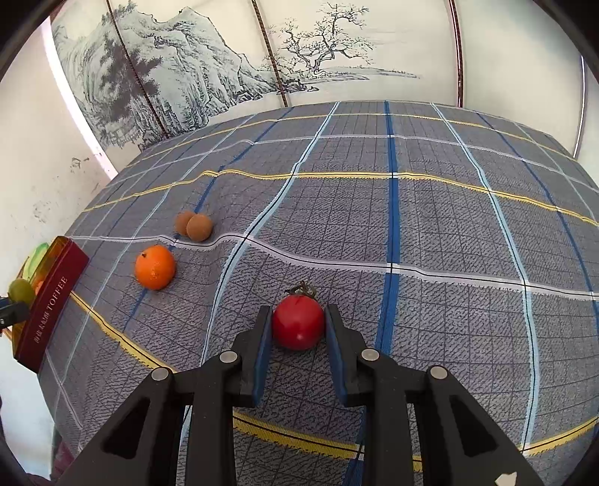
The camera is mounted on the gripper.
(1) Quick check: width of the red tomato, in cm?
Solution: 2.5 centimetres
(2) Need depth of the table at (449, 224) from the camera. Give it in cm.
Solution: 14.8 centimetres
